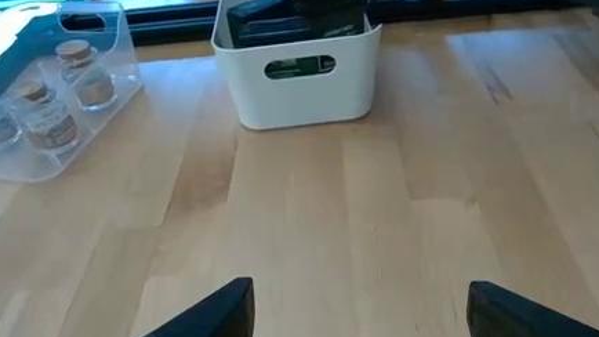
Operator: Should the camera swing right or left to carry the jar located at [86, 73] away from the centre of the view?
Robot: right
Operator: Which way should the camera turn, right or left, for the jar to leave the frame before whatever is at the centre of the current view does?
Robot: right
